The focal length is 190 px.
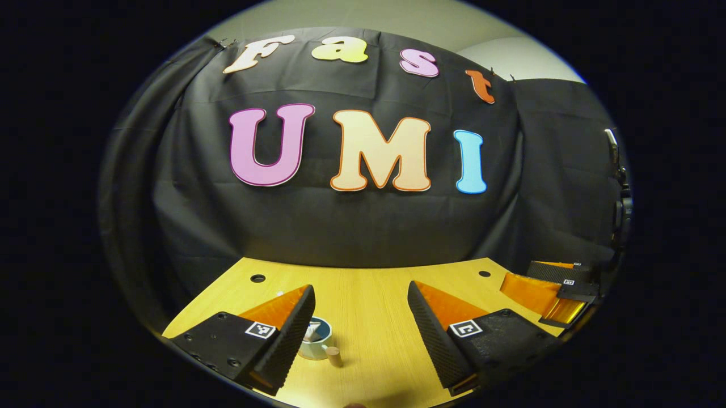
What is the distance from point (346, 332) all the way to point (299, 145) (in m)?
0.606

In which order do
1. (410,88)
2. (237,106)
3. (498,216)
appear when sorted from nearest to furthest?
(237,106), (410,88), (498,216)

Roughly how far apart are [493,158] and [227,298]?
3.801 feet

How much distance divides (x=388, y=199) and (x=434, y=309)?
1.726ft

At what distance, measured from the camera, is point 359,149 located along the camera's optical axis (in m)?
0.558

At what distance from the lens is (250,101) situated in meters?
0.462

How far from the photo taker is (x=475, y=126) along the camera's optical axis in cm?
61.5

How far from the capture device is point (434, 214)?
63.8cm

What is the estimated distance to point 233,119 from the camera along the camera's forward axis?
0.451 metres

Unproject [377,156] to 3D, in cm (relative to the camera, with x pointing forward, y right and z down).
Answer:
(57.2, 4.7, -19.1)

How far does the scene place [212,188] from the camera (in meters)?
0.486

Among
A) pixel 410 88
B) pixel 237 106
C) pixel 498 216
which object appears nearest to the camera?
pixel 237 106

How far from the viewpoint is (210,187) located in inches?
18.95

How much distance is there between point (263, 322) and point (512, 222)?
101.2 cm

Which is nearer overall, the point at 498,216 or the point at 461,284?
the point at 461,284

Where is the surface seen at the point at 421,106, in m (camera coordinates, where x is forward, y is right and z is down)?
(0.576, 0.227, -0.443)

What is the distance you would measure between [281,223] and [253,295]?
0.953ft

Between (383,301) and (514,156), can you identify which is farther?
(514,156)

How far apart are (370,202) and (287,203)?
0.901ft

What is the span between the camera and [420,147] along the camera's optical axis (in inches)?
23.22

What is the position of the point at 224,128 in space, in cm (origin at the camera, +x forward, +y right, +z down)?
(45.4, -50.2, -32.4)

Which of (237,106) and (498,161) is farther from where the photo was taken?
(498,161)

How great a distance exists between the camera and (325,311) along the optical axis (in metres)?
0.398
